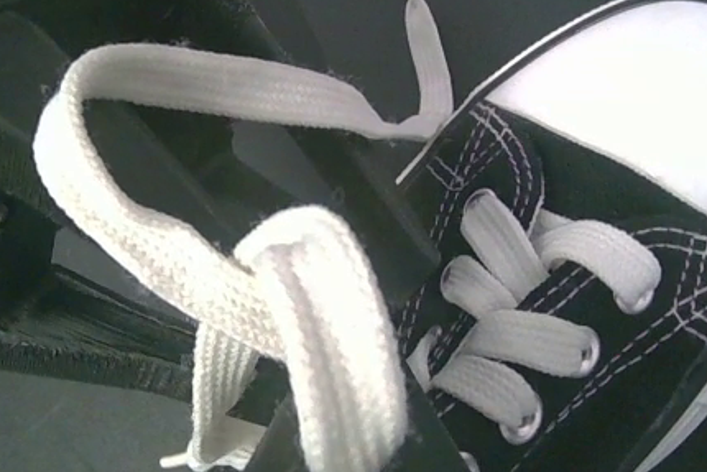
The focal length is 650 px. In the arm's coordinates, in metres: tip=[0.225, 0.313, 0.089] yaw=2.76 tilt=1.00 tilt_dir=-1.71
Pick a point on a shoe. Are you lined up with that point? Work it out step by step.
Shoe: at (619, 198)
Where the gripper would land, going straight down: (355, 382)
Error right in the image ~ 0.043 m
Error up in the image ~ 0.040 m
Image right, in the arm's axes = (cos(yaw), sin(yaw)) = (cos(2.76), sin(2.76)) = (-0.928, 0.372)
Image up, in the arm's axes = (-sin(yaw), cos(yaw)) = (-0.372, -0.928)
Move = error right * image right + error up * image up = 0.043 * (-0.928, 0.372) + 0.040 * (-0.372, -0.928) = (-0.055, -0.021) m
New position = tip + move = (0.225, 0.313) + (-0.055, -0.021) = (0.170, 0.292) m
Distance to move = sqrt((-0.055)**2 + (-0.021)**2) = 0.059 m
Lined up (within 0.02 m)? 0.059 >= 0.02, so no
